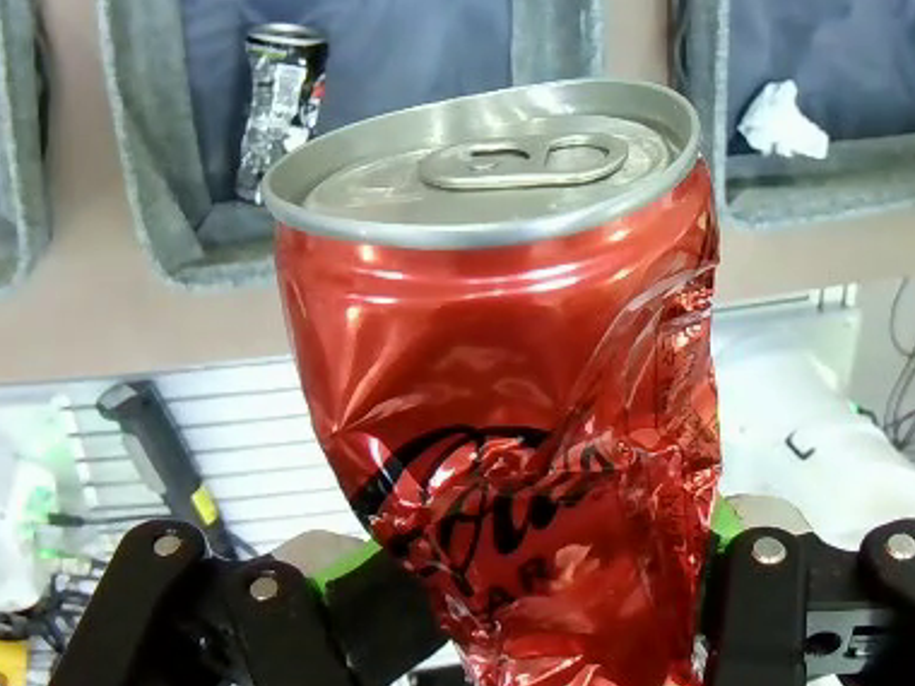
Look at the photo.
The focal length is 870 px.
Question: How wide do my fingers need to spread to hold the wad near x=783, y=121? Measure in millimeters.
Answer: 48 millimeters

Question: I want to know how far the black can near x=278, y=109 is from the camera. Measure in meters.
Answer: 0.512 meters

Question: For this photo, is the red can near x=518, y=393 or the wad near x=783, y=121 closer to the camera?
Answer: the red can

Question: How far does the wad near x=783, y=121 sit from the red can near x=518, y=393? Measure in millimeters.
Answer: 560 millimeters

